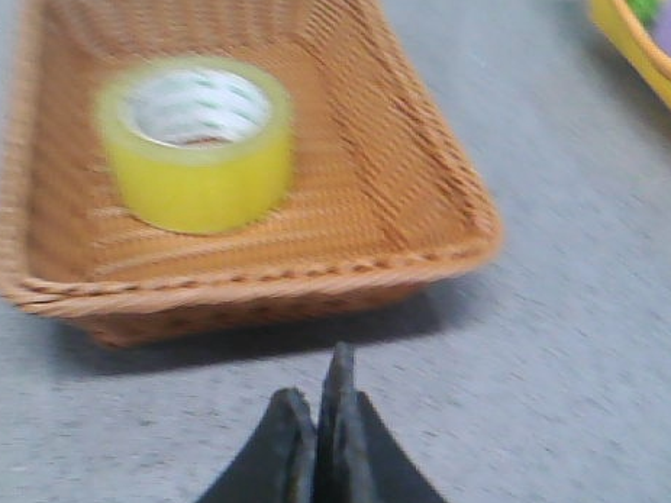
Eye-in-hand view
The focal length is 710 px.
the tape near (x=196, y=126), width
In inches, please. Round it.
Roughly 4 inches.
